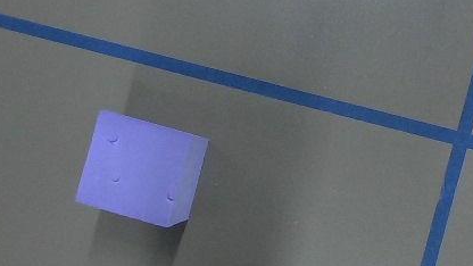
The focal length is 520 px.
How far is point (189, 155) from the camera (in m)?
0.331
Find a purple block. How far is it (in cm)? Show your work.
Position in the image: (141, 173)
Endpoints: (129, 216), (154, 124)
Size in pixels = √((154 − 129)² + (216 − 124)²) = 95 px
Actual size ≈ 5.9 cm
Distance from the camera = focal length × actual size ÷ size in pixels = 520 × 5.9 ÷ 95 = 32.3 cm
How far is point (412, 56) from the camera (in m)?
0.377
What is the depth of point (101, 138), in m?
0.328
